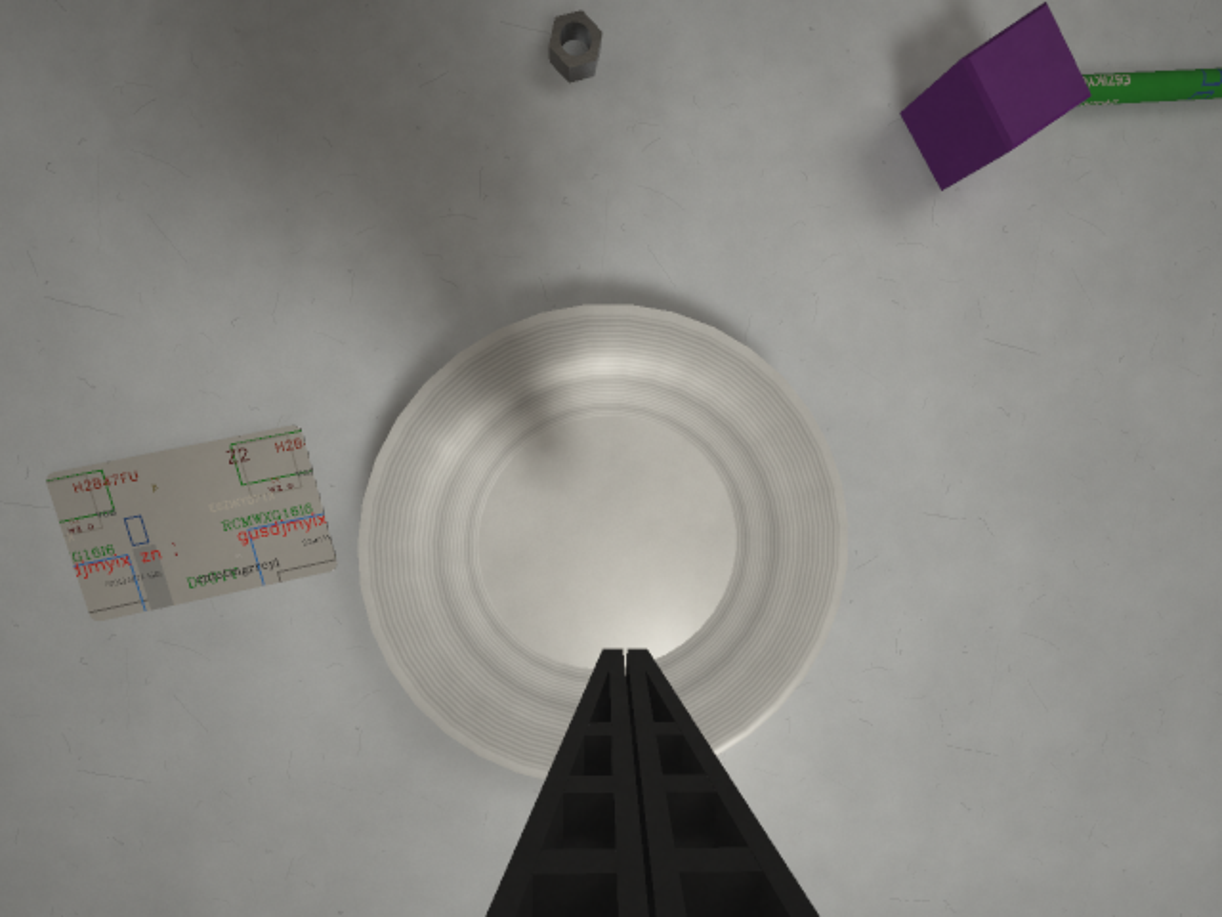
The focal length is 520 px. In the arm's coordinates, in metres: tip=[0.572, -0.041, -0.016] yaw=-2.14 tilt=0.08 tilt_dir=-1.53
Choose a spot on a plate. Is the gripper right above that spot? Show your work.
Plate: at (600, 530)
Going straight down, the gripper lands at: (603, 576)
Error right in the image ≈ -0.001 m
Error up in the image ≈ 0.018 m
Image right, in the arm's axes = (cos(yaw), sin(yaw)) = (cos(-2.14), sin(-2.14)) = (-0.539, -0.842)
Image up, in the arm's axes = (-sin(yaw), cos(yaw)) = (0.842, -0.539)
Move = error right × image right + error up × image up = -0.001 × (-0.539, -0.842) + 0.018 × (0.842, -0.539) = (0.016, -0.009) m
Goal = tip + move = (0.572, -0.041) + (0.016, -0.009) = (0.588, -0.050) m
Length of the move = √(0.016² + (-0.009)²) = 0.018 m
Lined up (within 0.02 m)? 0.018 < 0.02, so yes
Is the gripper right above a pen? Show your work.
Pen: at (1154, 86)
Going straight down, the gripper lands at: (603, 576)
Error right in the image ≈ 0.198 m
Error up in the image ≈ 0.182 m
Image right, in the arm's axes = (cos(yaw), sin(yaw)) = (cos(-2.14), sin(-2.14)) = (-0.539, -0.842)
Image up, in the arm's axes = (-sin(yaw), cos(yaw)) = (0.842, -0.539)
Move = error right × image right + error up × image up = 0.198 × (-0.539, -0.842) + 0.182 × (0.842, -0.539) = (0.047, -0.265) m
Goal = tip + move = (0.572, -0.041) + (0.047, -0.265) = (0.619, -0.306) m
Length of the move = √(0.047² + (-0.265)²) = 0.269 m
Lined up (within 0.02 m)? 0.269 ≥ 0.02, so no
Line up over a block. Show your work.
Block: at (995, 98)
Going straight down, the gripper lands at: (603, 576)
Error right in the image ≈ 0.118 m
Error up in the image ≈ 0.160 m
Image right, in the arm's axes = (cos(yaw), sin(yaw)) = (cos(-2.14), sin(-2.14)) = (-0.539, -0.842)
Image up, in the arm's axes = (-sin(yaw), cos(yaw)) = (0.842, -0.539)
Move = error right × image right + error up × image up = 0.118 × (-0.539, -0.842) + 0.160 × (0.842, -0.539) = (0.071, -0.186) m
Goal = tip + move = (0.572, -0.041) + (0.071, -0.186) = (0.643, -0.227) m
Length of the move = √(0.071² + (-0.186)²) = 0.199 m
Lined up to begin with (within 0.02 m)? 0.199 ≥ 0.02, so no
